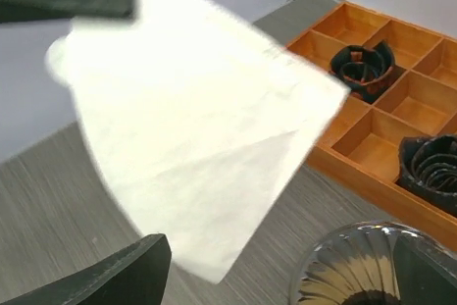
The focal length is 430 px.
Question: Determine whether the white paper sheet at pixel x=207, y=109 is positioned to the right of the gripper in the frame. True or false?
Answer: False

Question: Along the approach direction, how far is the white paper sheet at pixel x=207, y=109 past the fingertips (millimeters)?
Answer: 62 mm

